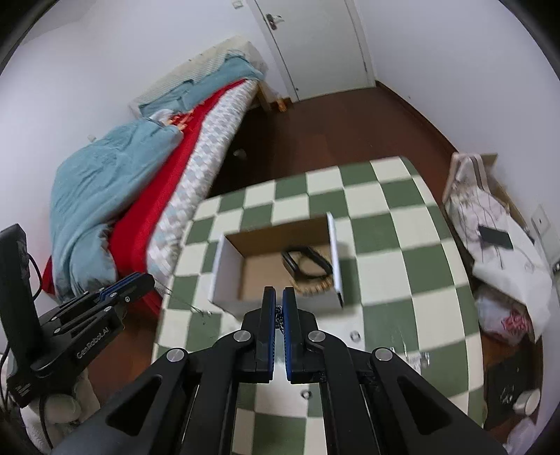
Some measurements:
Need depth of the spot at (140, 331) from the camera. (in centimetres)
94.4 centimetres

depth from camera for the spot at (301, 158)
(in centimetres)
129.5 centimetres

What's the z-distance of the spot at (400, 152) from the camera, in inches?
41.3 inches

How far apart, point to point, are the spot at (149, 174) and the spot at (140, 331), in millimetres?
856 millimetres

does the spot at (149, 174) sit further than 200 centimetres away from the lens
no

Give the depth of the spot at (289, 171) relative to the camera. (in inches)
49.5 inches

